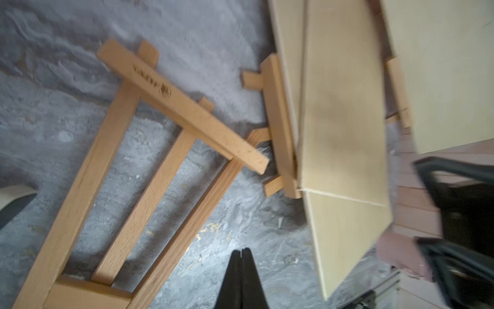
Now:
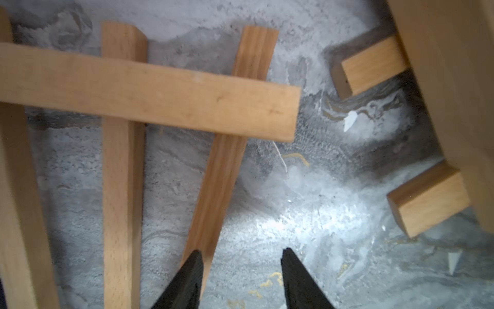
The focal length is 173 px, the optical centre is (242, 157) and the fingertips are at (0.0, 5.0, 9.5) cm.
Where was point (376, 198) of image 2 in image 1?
[258, 188]
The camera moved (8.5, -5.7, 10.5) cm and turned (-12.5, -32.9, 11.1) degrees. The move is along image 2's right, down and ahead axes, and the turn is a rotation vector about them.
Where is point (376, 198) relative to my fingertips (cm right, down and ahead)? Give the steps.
Match in image 1: (258, 188)
Lens distortion: small
Corrected for the turn = (258, 188) rotated by (12.5, 32.9, -11.1) degrees = (380, 136)
Disparity in y = 136 - 198 = -62 px
Pixels from centre = 136 - 157 = -21 px
Depth = (focal length * move down - pixels from centre * move ahead) / disparity = (173 * (-5.7) - (-21) * 10.5) / (-62) = (-986.1 - (-220.5)) / (-62) = -765.6 / (-62) = 12.3 cm
Right of the camera: about 9.5 cm
Down from the camera: about 2.7 cm
Offset = (right, down, depth) - fingertips = (9.5, 2.7, 12.3) - (0.0, 5.0, 9.5) = (9.5, -2.3, 2.8) cm
Between the fingers? no
